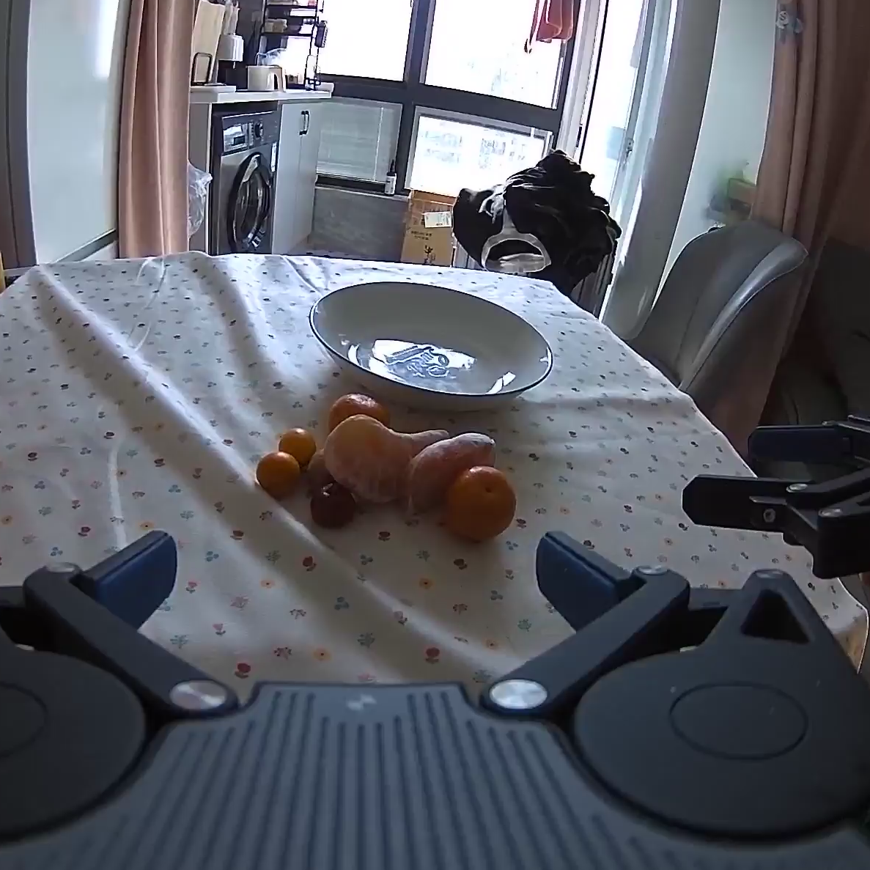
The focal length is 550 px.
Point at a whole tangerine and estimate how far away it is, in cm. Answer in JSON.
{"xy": [481, 503], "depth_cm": 29.2}
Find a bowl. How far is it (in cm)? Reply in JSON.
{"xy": [431, 347], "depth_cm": 49.5}
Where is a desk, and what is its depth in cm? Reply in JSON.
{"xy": [87, 394], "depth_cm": 37.8}
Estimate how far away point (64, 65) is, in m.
0.835
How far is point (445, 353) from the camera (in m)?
0.487
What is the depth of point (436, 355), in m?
0.486
